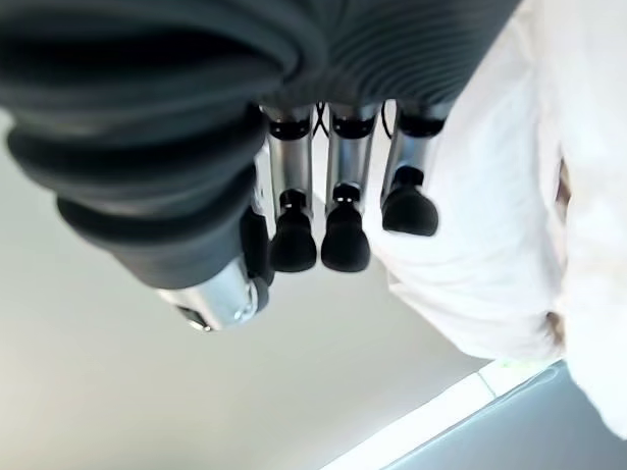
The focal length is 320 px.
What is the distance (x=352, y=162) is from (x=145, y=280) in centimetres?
8.6

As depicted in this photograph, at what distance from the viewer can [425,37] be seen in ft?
0.219

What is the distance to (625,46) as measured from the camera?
19.9 centimetres

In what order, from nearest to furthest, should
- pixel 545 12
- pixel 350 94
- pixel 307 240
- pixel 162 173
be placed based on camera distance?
pixel 162 173
pixel 350 94
pixel 307 240
pixel 545 12

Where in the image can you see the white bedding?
[479,248]

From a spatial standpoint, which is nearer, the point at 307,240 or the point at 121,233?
the point at 121,233

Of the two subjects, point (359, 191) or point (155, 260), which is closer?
point (155, 260)

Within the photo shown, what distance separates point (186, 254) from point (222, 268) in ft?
0.052

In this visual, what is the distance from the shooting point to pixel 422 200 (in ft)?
0.411

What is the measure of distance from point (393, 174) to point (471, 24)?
6.7 cm

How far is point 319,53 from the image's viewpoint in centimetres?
6.3

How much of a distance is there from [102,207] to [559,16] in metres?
0.281

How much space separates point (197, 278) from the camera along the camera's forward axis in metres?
0.084

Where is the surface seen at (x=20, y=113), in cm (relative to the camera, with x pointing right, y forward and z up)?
(-4.2, 4.5, 1.7)

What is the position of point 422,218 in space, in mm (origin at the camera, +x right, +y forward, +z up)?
(41, 124, 6)

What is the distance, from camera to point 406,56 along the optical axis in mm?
71

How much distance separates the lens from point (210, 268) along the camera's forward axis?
0.274 feet

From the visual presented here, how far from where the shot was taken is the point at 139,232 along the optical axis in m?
0.066
